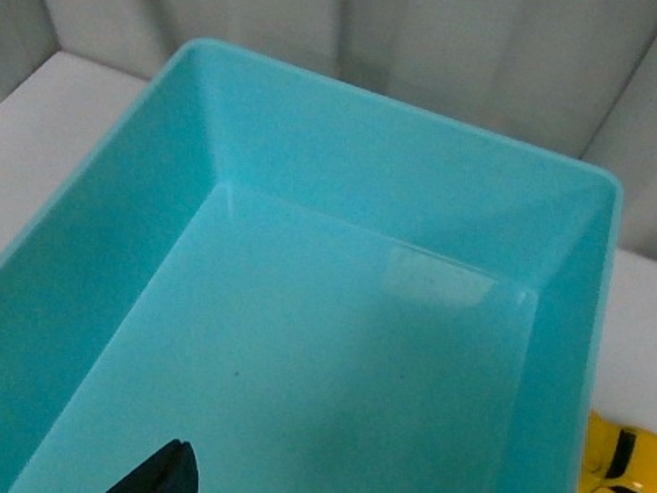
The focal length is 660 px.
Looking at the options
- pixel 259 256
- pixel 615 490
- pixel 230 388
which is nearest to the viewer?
pixel 615 490

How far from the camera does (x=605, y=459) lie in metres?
0.31

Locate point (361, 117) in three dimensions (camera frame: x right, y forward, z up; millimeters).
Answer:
(18, 355, 68)

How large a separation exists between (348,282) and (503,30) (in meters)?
0.17

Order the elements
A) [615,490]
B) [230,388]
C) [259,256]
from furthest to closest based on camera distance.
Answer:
[259,256] > [230,388] > [615,490]

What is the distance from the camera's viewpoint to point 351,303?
0.40 metres

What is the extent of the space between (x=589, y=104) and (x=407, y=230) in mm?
127

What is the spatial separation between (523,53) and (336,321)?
18.2 cm

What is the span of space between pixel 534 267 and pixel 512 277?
20 mm

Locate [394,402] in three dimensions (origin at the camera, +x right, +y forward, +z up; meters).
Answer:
(0.037, 0.358, -0.087)

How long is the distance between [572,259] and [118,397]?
254 mm

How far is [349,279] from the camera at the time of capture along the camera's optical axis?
407 millimetres

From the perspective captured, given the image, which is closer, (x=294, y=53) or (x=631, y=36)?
(x=631, y=36)

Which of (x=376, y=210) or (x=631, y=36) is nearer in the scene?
(x=631, y=36)

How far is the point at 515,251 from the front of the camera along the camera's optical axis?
0.38 meters

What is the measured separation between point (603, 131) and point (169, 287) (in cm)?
26.7

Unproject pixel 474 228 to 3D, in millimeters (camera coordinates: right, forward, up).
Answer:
(86, 380, 10)

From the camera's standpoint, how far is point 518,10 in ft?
1.08

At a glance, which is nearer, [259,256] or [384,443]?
[384,443]

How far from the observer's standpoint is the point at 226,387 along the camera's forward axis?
13.99 inches

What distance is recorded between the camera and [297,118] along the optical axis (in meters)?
0.37

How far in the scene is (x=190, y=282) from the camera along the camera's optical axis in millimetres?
398

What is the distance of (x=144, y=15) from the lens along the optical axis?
17.47 inches
